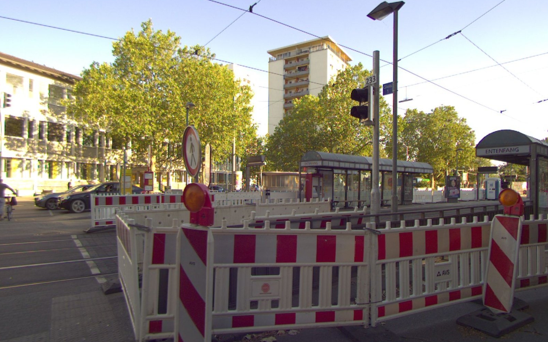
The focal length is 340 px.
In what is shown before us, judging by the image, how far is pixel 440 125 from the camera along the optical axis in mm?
65480

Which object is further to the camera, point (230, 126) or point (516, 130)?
point (230, 126)

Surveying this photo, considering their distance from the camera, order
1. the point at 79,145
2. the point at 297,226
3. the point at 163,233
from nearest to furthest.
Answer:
1. the point at 297,226
2. the point at 163,233
3. the point at 79,145

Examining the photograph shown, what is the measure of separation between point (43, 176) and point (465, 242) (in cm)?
3893

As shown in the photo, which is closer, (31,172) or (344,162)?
(344,162)

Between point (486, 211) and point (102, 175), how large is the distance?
4011 centimetres

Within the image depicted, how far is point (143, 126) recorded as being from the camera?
98.8 feet

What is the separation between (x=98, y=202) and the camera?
413 inches

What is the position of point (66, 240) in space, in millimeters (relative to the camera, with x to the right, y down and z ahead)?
(-5326, 1727, 8559)

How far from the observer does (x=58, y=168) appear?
116ft

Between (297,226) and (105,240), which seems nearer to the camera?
(297,226)

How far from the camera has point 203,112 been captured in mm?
36039

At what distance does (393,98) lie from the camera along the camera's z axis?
6106 mm

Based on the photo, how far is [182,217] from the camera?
94.1 inches

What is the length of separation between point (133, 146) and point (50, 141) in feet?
26.1

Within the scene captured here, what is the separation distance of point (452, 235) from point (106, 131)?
3548 cm

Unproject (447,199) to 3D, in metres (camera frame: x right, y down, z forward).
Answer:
(14.95, 2.35, 29.29)

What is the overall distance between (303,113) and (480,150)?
182 feet

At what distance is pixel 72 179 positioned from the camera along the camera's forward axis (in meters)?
36.4

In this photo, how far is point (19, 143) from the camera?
3158cm

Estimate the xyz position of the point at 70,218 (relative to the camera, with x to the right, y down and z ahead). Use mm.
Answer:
(-8269, 1878, 13586)

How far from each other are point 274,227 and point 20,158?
121 feet

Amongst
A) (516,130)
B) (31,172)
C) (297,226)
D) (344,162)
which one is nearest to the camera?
(297,226)
